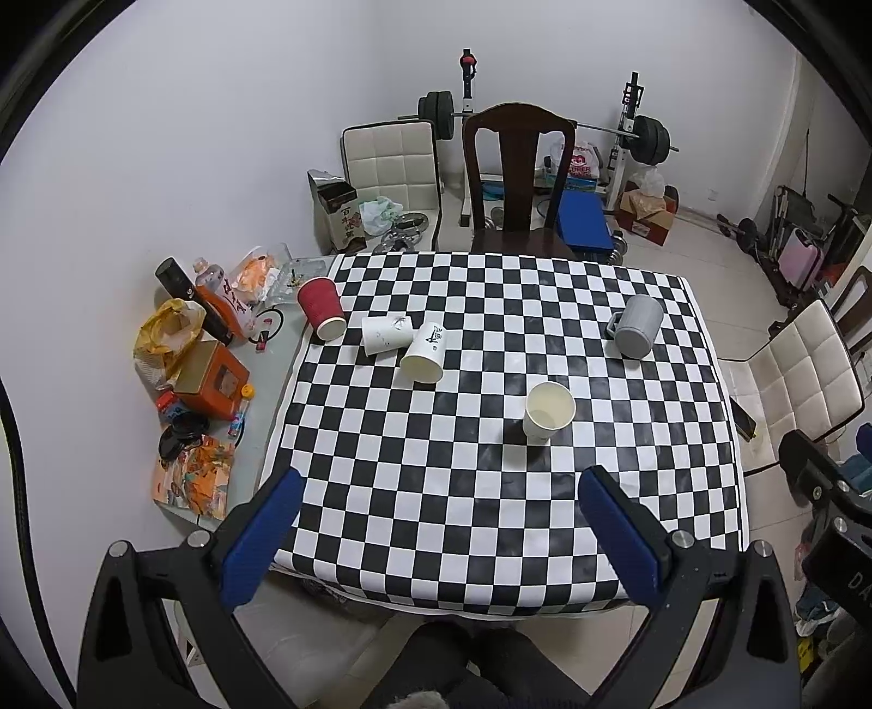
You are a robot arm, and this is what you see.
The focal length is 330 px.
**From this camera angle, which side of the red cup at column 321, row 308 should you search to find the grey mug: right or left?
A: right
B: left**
A: right

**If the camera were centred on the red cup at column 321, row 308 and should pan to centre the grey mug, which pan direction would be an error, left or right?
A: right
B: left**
B: left

